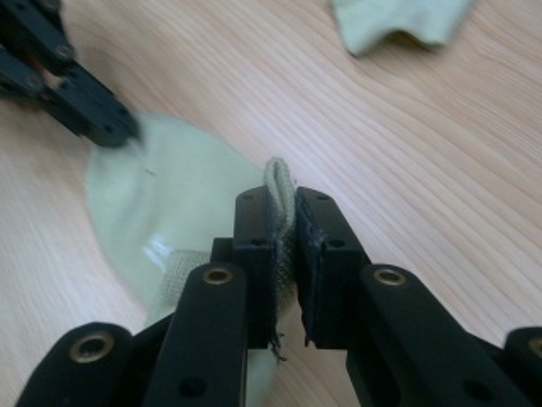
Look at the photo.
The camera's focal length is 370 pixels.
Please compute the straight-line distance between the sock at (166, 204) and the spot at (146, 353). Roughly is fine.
~12 centimeters
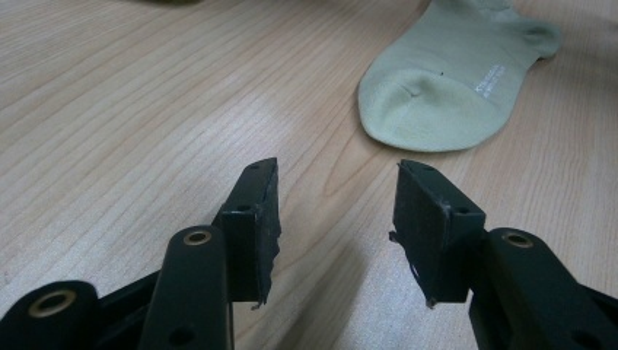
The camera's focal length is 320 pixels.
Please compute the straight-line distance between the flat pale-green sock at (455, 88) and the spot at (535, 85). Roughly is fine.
~8 centimeters
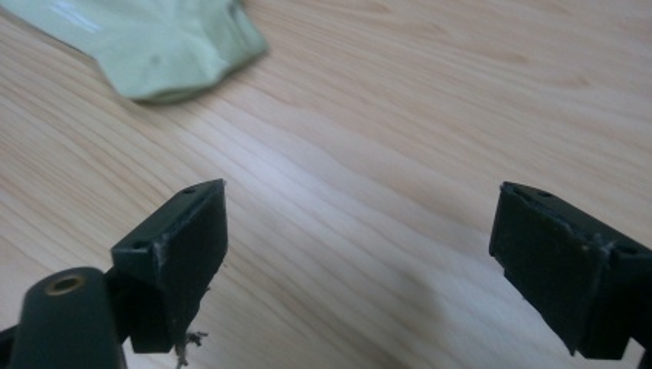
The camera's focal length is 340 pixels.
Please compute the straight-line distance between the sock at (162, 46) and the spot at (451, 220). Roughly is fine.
~17 centimeters
